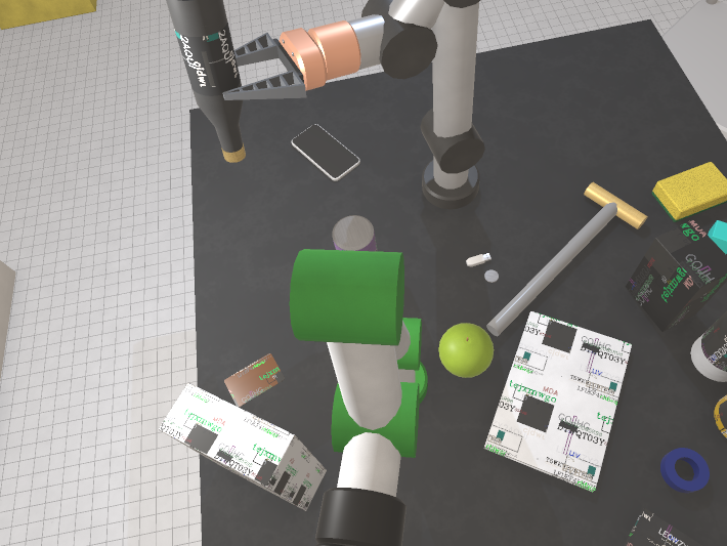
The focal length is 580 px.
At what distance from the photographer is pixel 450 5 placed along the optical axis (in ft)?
2.260

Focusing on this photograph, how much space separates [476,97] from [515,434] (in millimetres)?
686

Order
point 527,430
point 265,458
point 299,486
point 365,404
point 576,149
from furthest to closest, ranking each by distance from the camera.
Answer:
point 576,149 > point 527,430 > point 299,486 > point 265,458 > point 365,404

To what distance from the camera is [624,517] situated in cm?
77.2

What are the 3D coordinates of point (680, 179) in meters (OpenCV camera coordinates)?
(0.550, -0.162, 0.987)

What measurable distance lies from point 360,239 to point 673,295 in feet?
1.535

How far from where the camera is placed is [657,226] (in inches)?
38.77

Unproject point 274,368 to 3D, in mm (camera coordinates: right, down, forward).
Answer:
(-143, 154, 936)

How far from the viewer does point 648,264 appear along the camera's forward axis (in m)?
0.850

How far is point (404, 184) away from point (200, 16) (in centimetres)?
53.3

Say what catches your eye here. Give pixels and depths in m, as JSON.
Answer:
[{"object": "book", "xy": [560, 401], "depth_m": 0.846}, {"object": "hammer", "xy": [568, 253], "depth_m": 0.951}, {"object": "bottle", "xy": [208, 54], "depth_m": 0.667}, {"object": "card", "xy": [254, 380], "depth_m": 0.930}]

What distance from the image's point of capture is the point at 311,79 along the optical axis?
2.395 feet

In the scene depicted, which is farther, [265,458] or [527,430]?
[527,430]

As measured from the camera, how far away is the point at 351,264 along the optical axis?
392 millimetres

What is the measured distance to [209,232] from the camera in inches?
42.70

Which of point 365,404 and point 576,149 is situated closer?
point 365,404

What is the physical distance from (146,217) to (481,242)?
1424 mm

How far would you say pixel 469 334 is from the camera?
2.780ft
